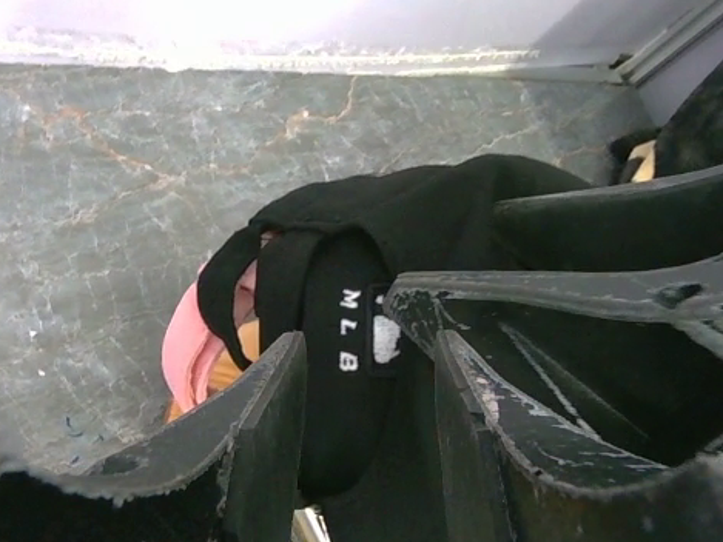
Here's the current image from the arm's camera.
(1) I need to know: is the spot at pixel (x=304, y=370) nearer the camera than the spot at pixel (x=22, y=136) is? Answer yes or no.
Solution: yes
(2) What distance separates the spot at pixel (x=663, y=361) from the camera (centimeters)? Round it. Say it as you would aloud.
Solution: twelve centimetres
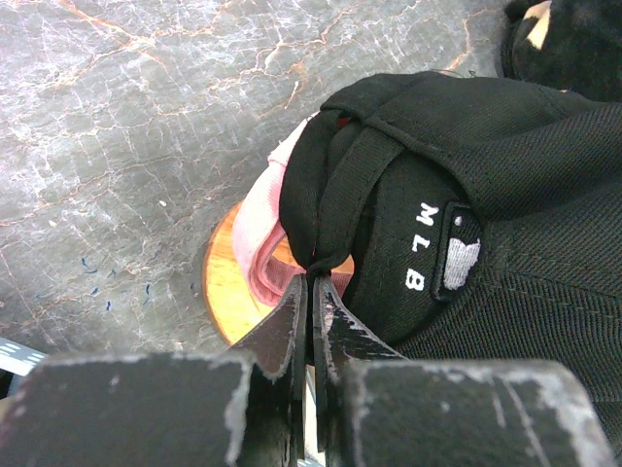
(3) I need to know: is the spot at pixel (x=485, y=311) nearer the camera than the spot at pixel (x=52, y=302) is? Answer yes or no.
Solution: yes
(4) What distance separates the spot at pixel (x=546, y=347) from the camera (centimeters)? Round it. Say it as you would aloud.
Solution: twelve centimetres
